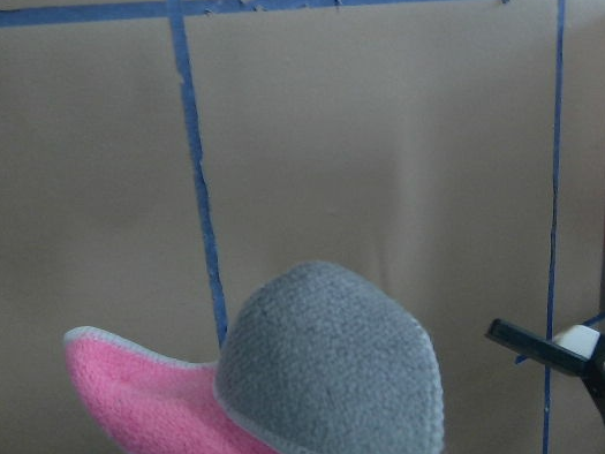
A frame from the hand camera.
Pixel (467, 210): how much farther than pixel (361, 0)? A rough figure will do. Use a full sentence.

Seen from the camera, pixel (467, 210) lies further off than pixel (361, 0) by about 0.11 metres.

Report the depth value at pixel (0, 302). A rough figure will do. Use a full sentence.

In camera coordinates, pixel (0, 302) has a depth of 0.33 metres.

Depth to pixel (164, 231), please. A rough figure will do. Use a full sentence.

From the lens, pixel (164, 231) is about 0.38 metres away.

